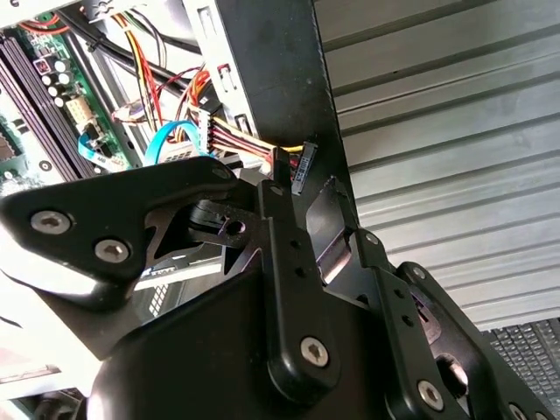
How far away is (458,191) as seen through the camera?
14.59 inches

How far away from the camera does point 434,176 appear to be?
36.2cm

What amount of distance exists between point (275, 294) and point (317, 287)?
0.012 m

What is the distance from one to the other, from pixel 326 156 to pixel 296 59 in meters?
0.044

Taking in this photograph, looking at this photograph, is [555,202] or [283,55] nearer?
[283,55]

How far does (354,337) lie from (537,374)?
77.4 centimetres

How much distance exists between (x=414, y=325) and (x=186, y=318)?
0.057 meters

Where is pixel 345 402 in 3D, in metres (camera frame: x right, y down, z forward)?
(0.013, 0.038, 0.068)

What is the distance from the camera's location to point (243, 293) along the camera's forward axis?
0.078 metres

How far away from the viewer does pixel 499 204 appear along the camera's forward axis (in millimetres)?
380

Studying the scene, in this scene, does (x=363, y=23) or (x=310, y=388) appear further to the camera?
(x=363, y=23)

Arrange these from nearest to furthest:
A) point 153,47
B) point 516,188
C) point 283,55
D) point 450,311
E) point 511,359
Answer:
point 450,311 < point 283,55 < point 153,47 < point 516,188 < point 511,359

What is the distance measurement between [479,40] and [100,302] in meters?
0.347

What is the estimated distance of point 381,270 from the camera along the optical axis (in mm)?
102

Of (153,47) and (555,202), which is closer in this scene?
(153,47)

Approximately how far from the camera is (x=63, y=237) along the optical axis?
67 mm

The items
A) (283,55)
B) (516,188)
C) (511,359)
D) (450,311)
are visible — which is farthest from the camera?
(511,359)

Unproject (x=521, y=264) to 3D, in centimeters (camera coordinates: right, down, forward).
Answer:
(30.2, 7.0, 42.5)

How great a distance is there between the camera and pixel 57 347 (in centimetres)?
6.4

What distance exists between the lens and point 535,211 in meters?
0.384

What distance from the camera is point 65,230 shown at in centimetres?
6.8

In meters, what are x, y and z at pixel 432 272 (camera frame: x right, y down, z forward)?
(0.192, 0.080, 0.431)
